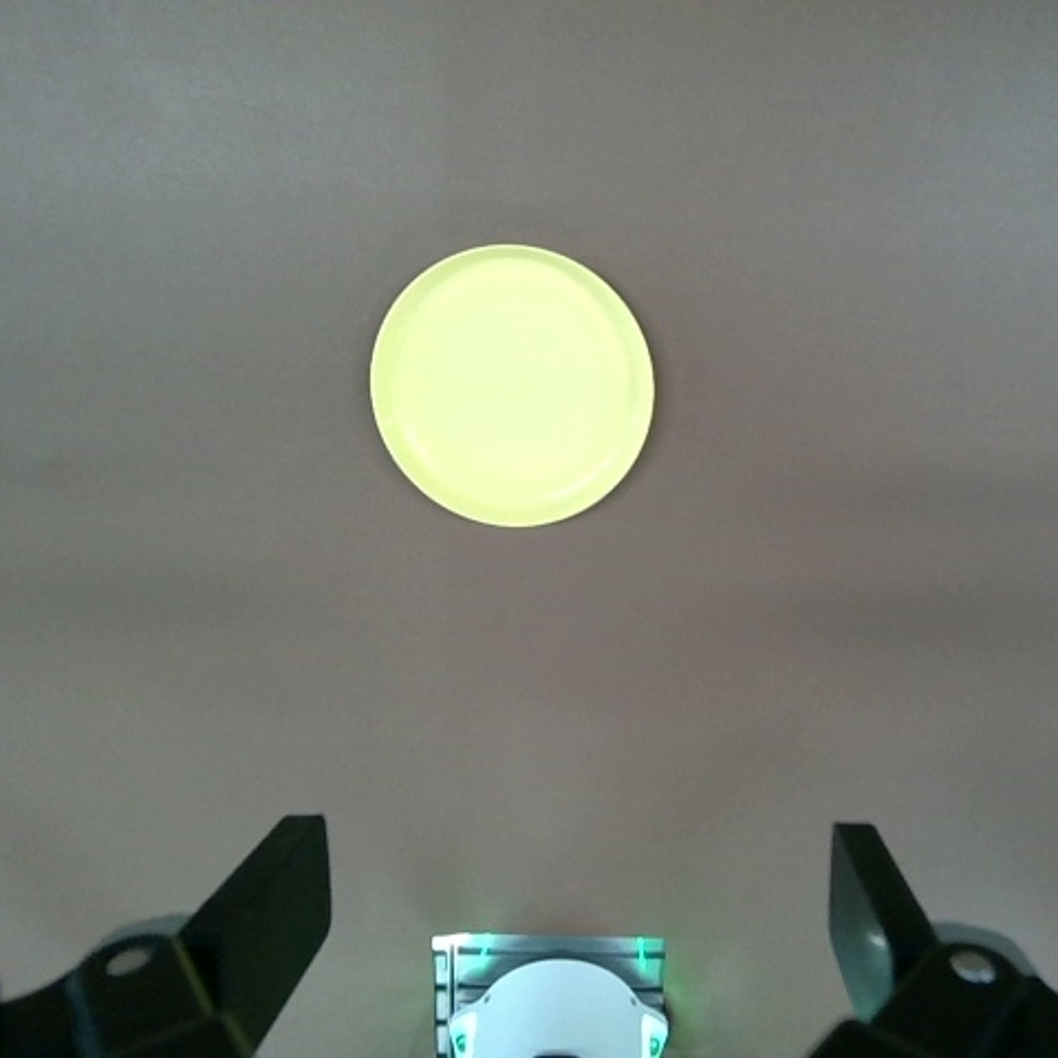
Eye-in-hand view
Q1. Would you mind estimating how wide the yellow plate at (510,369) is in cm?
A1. About 18.5 cm, judging by the image.

